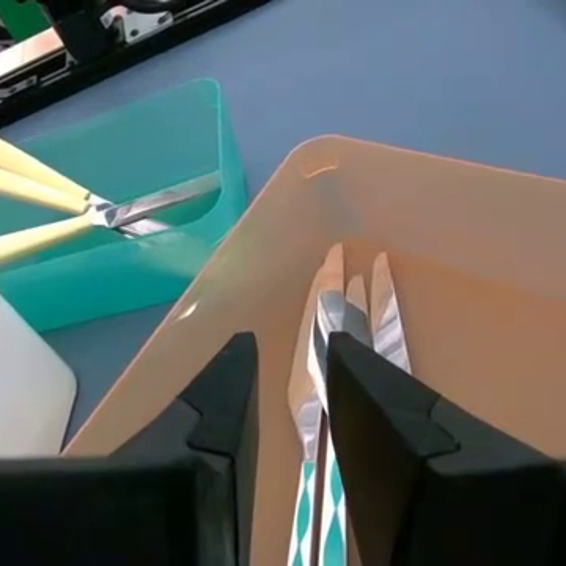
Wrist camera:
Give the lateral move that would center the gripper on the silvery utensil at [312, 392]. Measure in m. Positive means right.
0.024

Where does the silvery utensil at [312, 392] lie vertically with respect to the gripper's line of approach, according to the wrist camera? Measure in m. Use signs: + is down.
0.079

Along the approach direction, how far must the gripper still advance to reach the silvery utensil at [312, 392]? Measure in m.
0.112

